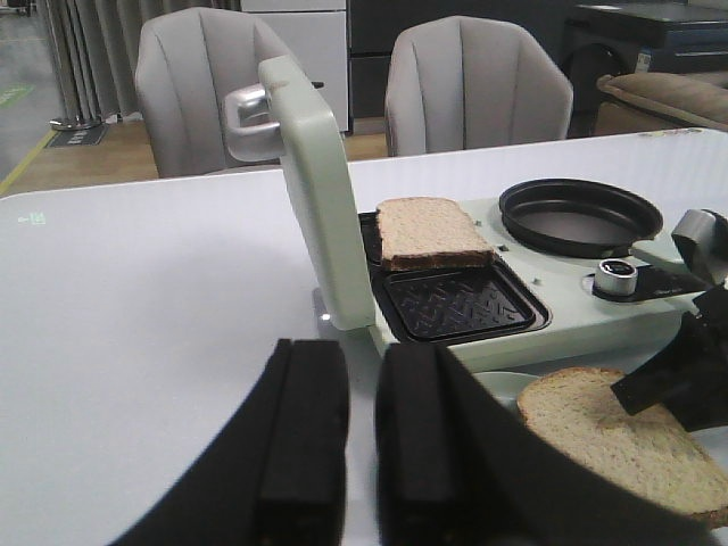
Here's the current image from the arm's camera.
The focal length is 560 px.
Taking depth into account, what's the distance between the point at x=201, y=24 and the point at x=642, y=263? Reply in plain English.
The point at x=201, y=24 and the point at x=642, y=263 are 151cm apart.
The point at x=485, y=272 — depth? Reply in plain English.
Along the camera's viewing axis, the point at x=485, y=272 is 53cm out.
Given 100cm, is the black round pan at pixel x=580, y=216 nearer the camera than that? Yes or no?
yes
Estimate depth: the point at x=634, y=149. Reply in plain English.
Along the camera's viewing axis, the point at x=634, y=149 is 100cm out.
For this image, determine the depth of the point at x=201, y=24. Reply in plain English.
Measured from the camera, the point at x=201, y=24 is 166cm away.
